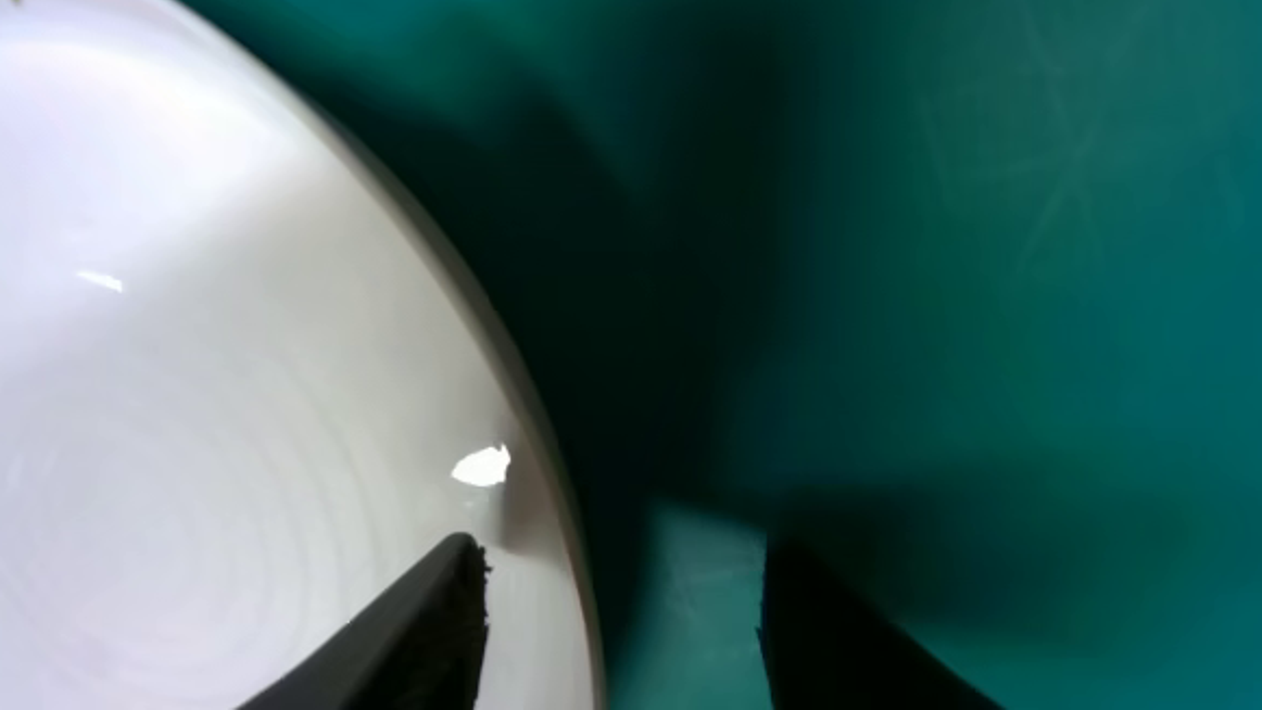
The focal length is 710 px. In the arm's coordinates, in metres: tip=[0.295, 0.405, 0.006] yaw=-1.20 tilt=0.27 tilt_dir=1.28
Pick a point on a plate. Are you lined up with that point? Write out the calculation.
Plate: pixel (240, 413)
Going straight down, the gripper lands at: (635, 533)
Offset right in the picture ≈ -0.056 m
Offset up in the picture ≈ 0.018 m
Picture right, in the arm's axes = (cos(yaw), sin(yaw)) = (cos(-1.20), sin(-1.20)) = (0.362, -0.932)
Picture up, in the arm's axes = (-sin(yaw), cos(yaw)) = (0.932, 0.362)
Move = offset right · picture right + offset up · picture up = -0.056 · (0.362, -0.932) + 0.018 · (0.932, 0.362) = (-0.003, 0.059) m
Target = tip + move = (0.295, 0.405) + (-0.003, 0.059) = (0.292, 0.464) m
Distance to move = √((-0.003)² + 0.059²) = 0.059 m
Lined up (within 0.02 m)? 0.059 ≥ 0.02, so no
